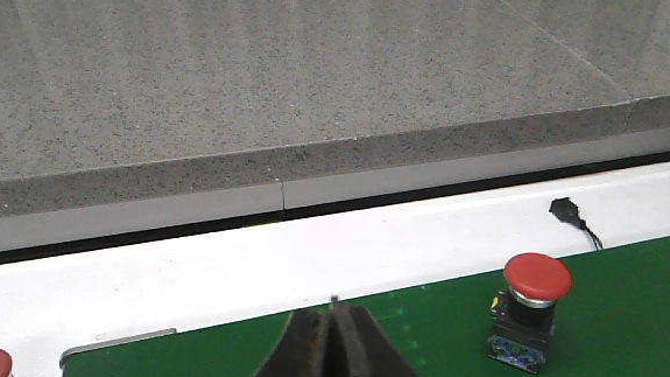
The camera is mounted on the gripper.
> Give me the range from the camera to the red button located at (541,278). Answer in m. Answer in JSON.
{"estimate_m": 0.356}
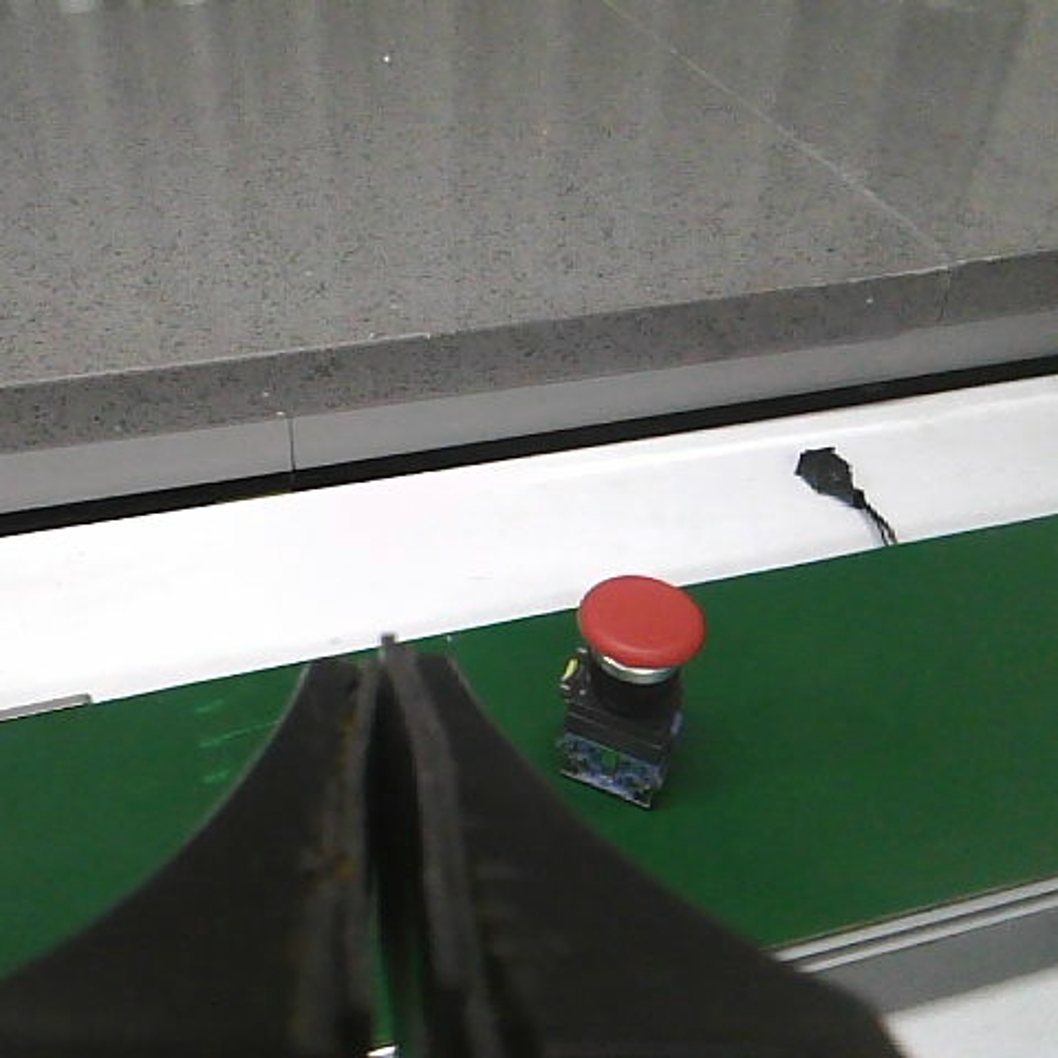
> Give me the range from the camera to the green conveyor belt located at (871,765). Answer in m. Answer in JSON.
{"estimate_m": 0.381}
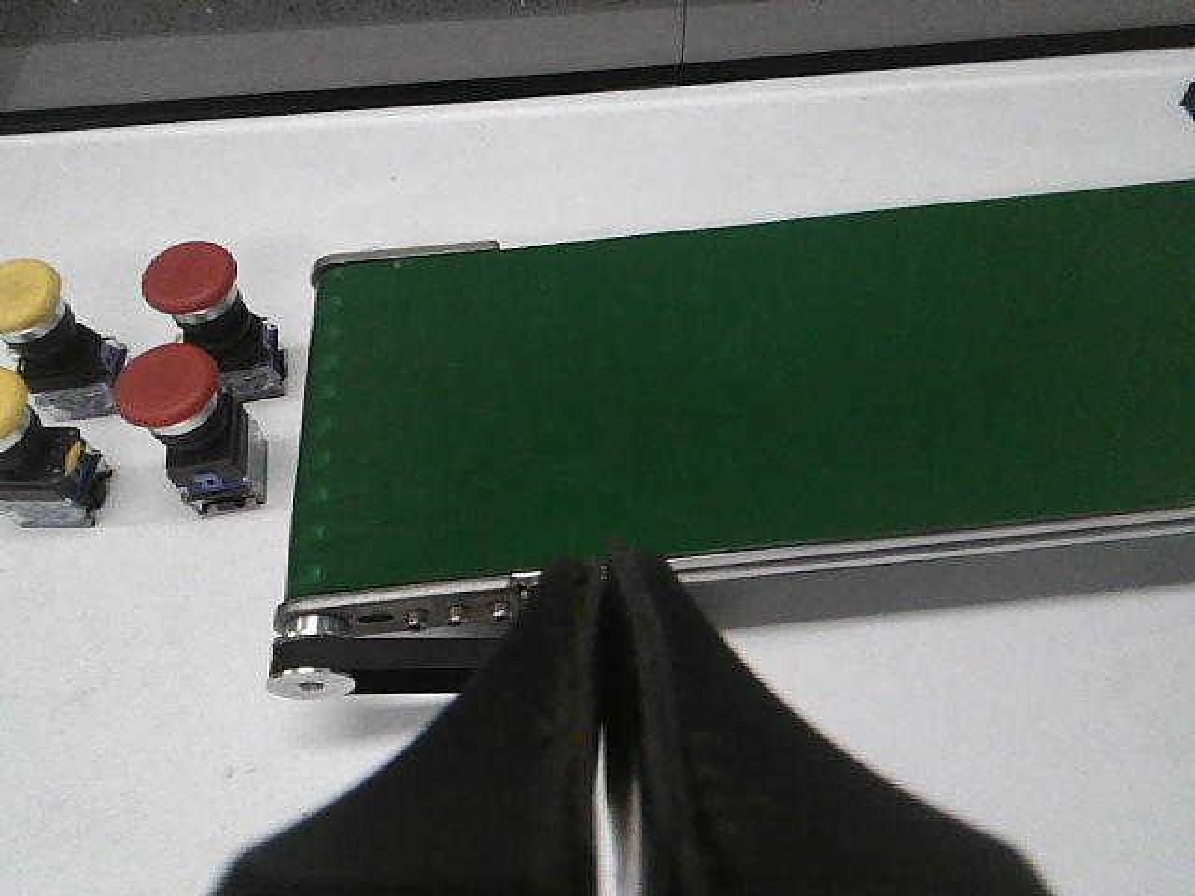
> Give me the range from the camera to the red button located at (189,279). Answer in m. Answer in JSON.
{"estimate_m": 0.378}
